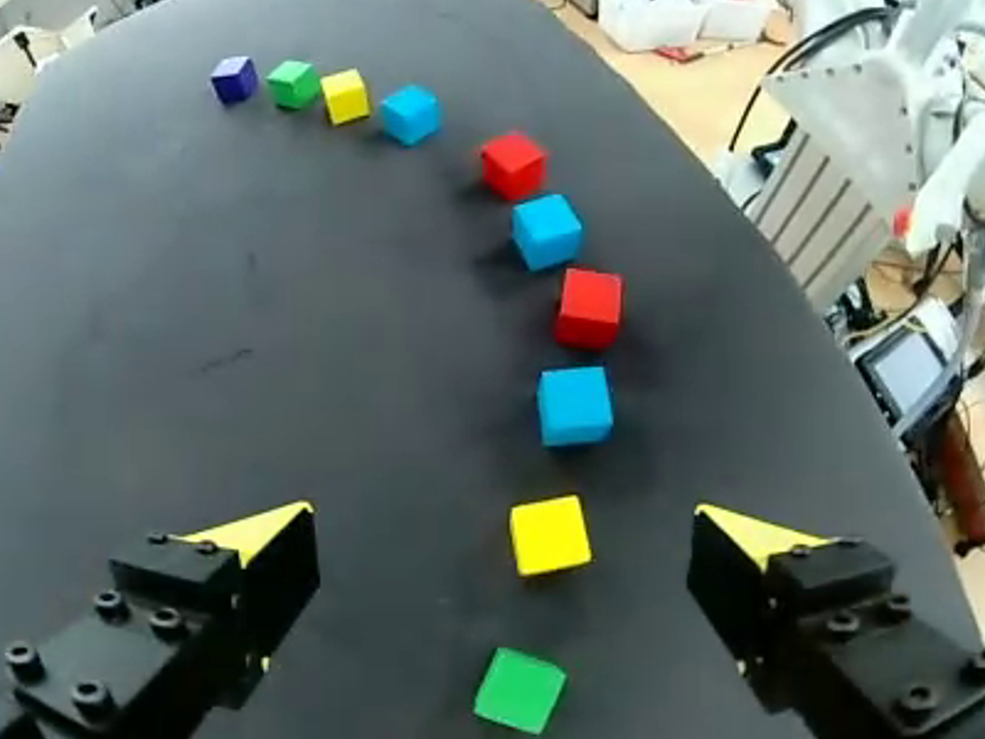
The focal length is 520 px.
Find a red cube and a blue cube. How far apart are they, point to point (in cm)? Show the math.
Red cube: at (589, 301), depth ≈ 27.0 cm
Blue cube: at (572, 397), depth ≈ 24.3 cm
Gap in the image plane ≈ 4.8 cm
Depth gap = 27.0 − 24.3 = 2.7 cm
Distance = √(gap in the image plane² + depth gap²) = √(4.8² + 2.7²) = 5.5 cm
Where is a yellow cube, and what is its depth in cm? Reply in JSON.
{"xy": [545, 528], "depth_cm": 21.3}
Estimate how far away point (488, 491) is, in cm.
24.9
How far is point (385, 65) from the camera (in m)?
0.42
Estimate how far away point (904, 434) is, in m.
0.69
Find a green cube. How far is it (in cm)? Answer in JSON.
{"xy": [518, 693], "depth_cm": 17.7}
